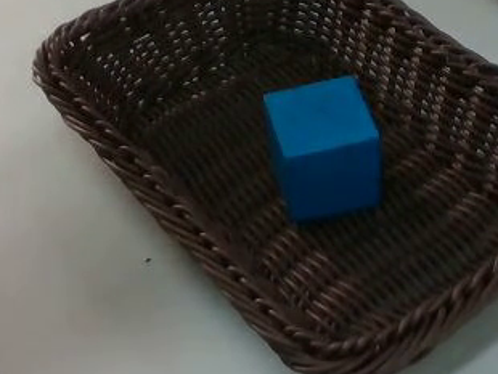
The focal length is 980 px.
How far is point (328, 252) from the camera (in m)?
0.50
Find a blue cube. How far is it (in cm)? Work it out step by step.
Pixel: (323, 148)
Edges: (311, 84), (341, 215)
Span in the image = √((341 − 311)² + (215 − 84)²) = 134 px
Real span ≈ 7.0 cm
Depth = focal length × real span / span in the image = 980 × 7.0 / 134 = 51.2 cm
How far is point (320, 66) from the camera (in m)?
0.60
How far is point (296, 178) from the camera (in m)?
0.48
